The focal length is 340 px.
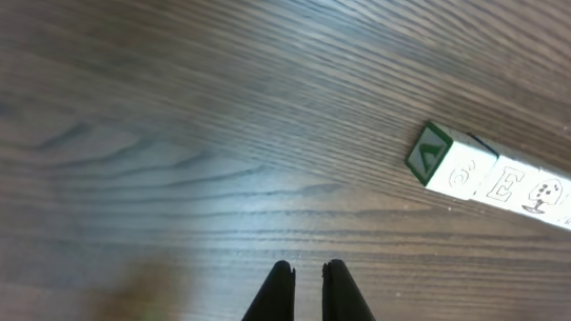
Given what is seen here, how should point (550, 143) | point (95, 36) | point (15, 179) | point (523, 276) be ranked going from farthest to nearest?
point (523, 276) → point (550, 143) → point (15, 179) → point (95, 36)

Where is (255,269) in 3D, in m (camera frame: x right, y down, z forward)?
(-0.020, 0.073, 0.231)

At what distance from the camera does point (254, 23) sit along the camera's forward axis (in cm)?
15.9

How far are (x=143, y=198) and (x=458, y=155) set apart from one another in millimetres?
172

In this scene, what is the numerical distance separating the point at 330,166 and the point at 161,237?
0.361ft

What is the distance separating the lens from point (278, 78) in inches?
6.79

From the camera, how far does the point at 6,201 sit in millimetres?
190

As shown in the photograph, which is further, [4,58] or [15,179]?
[15,179]

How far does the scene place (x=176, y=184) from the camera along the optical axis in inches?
7.67

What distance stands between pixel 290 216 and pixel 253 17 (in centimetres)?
11.6

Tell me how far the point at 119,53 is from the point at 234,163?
0.08 meters

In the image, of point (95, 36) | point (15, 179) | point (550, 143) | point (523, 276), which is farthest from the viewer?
point (523, 276)

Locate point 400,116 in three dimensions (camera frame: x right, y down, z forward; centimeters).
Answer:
(6.5, -2.5, 18.8)

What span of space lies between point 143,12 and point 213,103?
5.0 cm

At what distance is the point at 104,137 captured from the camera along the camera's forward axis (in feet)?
0.58

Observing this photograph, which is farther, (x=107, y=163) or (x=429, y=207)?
(x=429, y=207)

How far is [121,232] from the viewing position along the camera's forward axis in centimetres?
20.6

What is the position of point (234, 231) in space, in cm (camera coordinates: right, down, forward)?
(-3.1, 4.4, 21.4)

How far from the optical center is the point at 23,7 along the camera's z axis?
0.15 metres

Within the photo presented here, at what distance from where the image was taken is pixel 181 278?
22.8cm

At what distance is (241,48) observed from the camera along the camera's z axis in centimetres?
16.4

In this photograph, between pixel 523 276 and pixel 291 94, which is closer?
pixel 291 94

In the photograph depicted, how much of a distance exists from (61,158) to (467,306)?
30.6cm
